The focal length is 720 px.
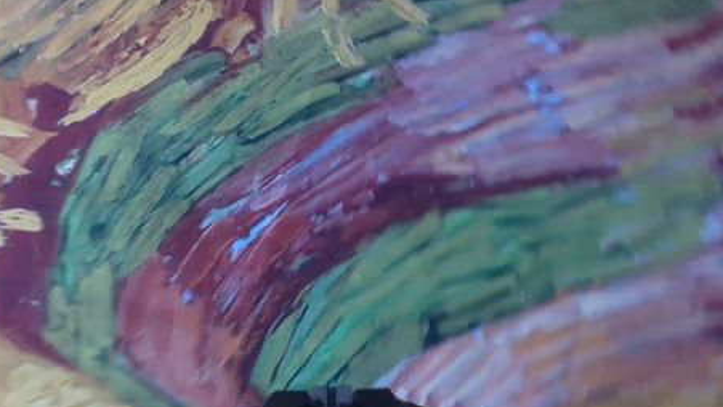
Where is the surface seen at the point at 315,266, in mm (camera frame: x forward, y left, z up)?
(400, 26, -35)

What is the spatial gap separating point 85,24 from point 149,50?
3.9cm

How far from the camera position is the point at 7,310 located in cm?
39.4

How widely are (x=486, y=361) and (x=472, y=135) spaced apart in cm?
12.5

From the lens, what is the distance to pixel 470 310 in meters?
0.401

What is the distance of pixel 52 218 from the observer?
39.7 centimetres

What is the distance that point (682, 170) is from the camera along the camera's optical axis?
409mm

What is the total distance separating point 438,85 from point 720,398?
231 mm

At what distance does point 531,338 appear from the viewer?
402 millimetres

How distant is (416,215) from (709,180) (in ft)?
0.538

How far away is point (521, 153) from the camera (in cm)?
40.7

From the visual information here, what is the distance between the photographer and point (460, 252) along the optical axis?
403 mm

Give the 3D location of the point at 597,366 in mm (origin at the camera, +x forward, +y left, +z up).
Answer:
(402, -129, -89)

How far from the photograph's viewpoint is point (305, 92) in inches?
15.96

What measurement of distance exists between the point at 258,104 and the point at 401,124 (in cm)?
8.1

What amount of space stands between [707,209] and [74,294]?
353 millimetres

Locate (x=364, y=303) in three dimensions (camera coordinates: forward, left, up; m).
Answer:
(0.400, -0.002, -0.055)

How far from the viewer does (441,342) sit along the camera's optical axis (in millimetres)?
400
